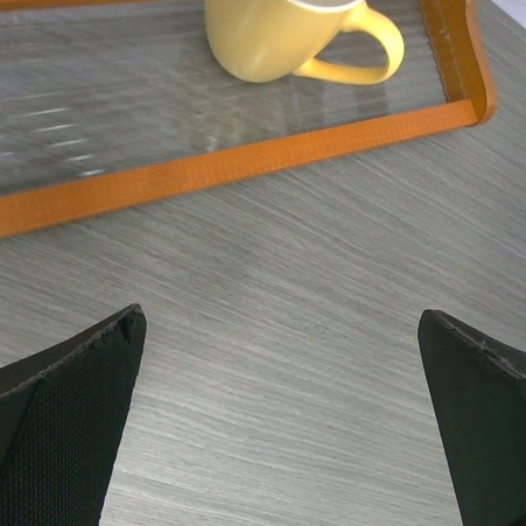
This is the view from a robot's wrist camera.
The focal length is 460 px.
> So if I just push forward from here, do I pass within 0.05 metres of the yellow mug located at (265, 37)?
Yes
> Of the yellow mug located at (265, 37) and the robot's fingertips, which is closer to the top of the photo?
The yellow mug located at (265, 37)
